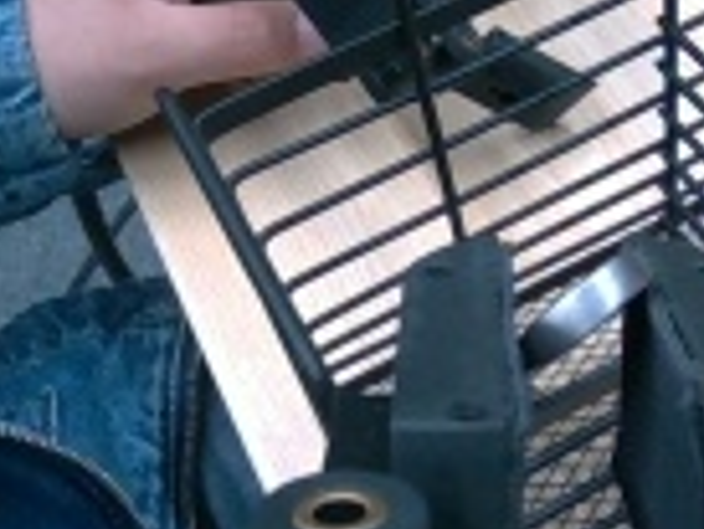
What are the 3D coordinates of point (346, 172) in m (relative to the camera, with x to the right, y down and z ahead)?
(-0.001, -0.029, 0.353)

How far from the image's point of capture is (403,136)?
0.36m

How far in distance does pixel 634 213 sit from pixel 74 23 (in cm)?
17.1

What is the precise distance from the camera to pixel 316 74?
194 millimetres

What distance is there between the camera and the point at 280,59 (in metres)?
0.33

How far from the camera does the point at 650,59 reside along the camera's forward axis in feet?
1.18

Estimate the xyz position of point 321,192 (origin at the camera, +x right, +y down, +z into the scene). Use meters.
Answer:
(-0.008, -0.022, 0.350)

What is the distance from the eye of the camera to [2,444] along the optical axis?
0.29m

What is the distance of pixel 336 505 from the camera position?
2.83 inches

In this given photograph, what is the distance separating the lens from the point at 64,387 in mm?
399

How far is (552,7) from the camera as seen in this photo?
1.256 ft

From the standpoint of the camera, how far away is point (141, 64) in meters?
0.33

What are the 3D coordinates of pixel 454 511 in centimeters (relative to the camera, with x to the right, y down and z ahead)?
(0.7, 1.7, 7.6)
